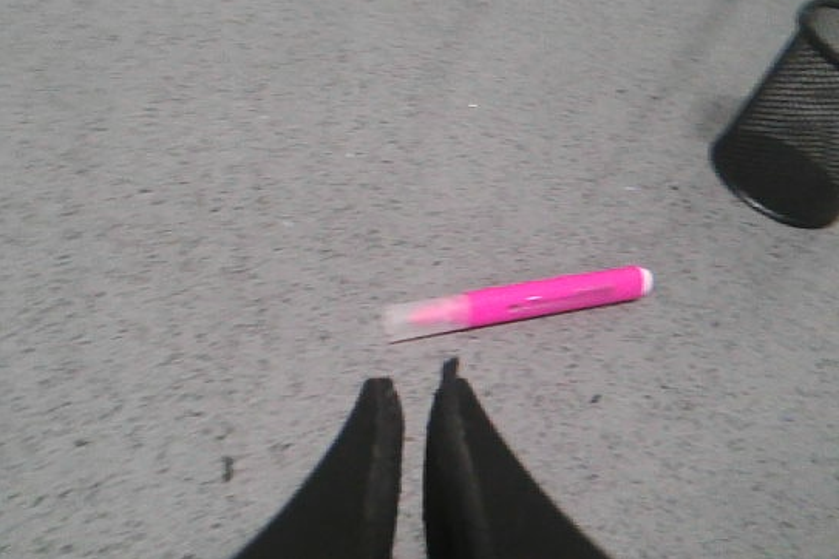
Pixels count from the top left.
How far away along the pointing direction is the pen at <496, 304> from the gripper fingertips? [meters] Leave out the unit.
0.190
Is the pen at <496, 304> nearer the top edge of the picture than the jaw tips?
yes
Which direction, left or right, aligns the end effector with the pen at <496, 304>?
right
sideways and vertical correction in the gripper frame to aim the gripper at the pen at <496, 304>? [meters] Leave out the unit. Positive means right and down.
0.036, 0.076
